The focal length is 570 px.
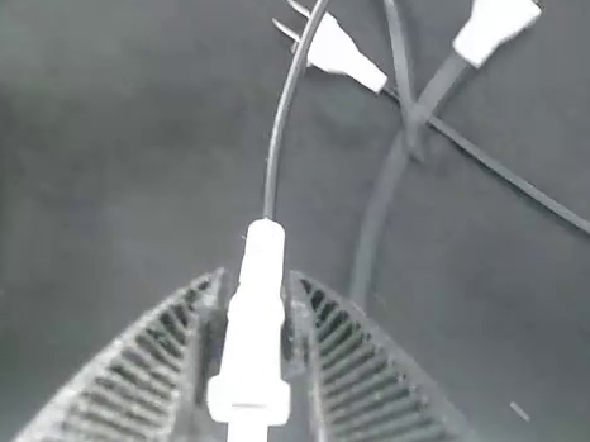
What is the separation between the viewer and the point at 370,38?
274 millimetres

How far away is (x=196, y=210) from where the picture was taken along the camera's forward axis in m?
0.265

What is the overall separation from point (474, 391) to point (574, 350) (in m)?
0.049

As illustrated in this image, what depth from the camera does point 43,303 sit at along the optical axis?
0.260 meters

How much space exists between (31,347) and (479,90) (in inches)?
9.36

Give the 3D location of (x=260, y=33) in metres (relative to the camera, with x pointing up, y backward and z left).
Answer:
(0.089, -0.273, 0.017)

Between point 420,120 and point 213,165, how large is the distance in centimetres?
10.0

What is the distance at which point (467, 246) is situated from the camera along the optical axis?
26.6 cm

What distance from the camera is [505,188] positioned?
270 millimetres

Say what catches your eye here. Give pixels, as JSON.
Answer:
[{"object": "white plug", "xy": [247, 345]}]

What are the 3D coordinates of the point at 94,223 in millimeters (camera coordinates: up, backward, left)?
(-1, -264, 92)

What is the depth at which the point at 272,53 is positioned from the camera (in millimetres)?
272

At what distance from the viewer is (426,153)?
0.886 feet

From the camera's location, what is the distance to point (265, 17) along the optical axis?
27.3 cm

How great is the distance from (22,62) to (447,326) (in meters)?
0.233
